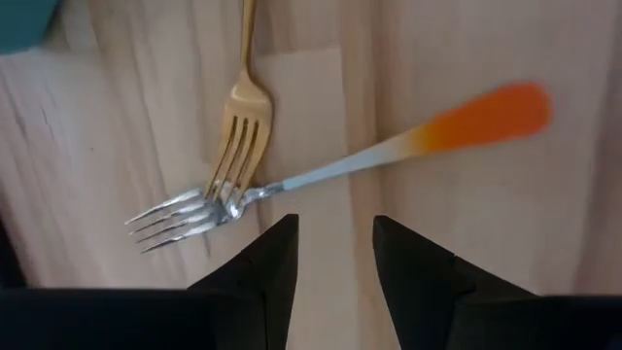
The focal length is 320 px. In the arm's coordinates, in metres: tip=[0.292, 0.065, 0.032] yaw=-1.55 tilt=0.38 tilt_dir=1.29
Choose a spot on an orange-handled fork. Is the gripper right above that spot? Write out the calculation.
Orange-handled fork: at (339, 166)
Spot straight below the gripper: (366, 198)
Error right in the picture: about -0.013 m
Error up in the picture: about 0.014 m
Picture right, in the arm's axes = (cos(yaw), sin(yaw)) = (cos(-1.55), sin(-1.55)) = (0.021, -1.000)
Picture up, in the arm's axes = (-sin(yaw), cos(yaw)) = (1.000, 0.021)
Move = error right * picture right + error up * picture up = -0.013 * (0.021, -1.000) + 0.014 * (1.000, 0.021) = (0.014, 0.013) m
New position = tip + move = (0.292, 0.065) + (0.014, 0.013) = (0.306, 0.078) m
Length of the move = sqrt(0.014^2 + 0.013^2) = 0.019 m
Lined up (within 0.02 m)? 0.019 < 0.02, so yes
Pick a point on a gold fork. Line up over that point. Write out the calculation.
Gold fork: at (243, 107)
Spot straight below the gripper: (366, 198)
Error right in the picture: about -0.060 m
Error up in the picture: about 0.041 m
Picture right, in the arm's axes = (cos(yaw), sin(yaw)) = (cos(-1.55), sin(-1.55)) = (0.021, -1.000)
Picture up, in the arm's axes = (-sin(yaw), cos(yaw)) = (1.000, 0.021)
Move = error right * picture right + error up * picture up = -0.060 * (0.021, -1.000) + 0.041 * (1.000, 0.021) = (0.040, 0.061) m
New position = tip + move = (0.292, 0.065) + (0.040, 0.061) = (0.332, 0.126) m
Length of the move = sqrt(0.040^2 + 0.061^2) = 0.073 m
Lined up to begin with (within 0.02 m)? 0.073 >= 0.02, so no
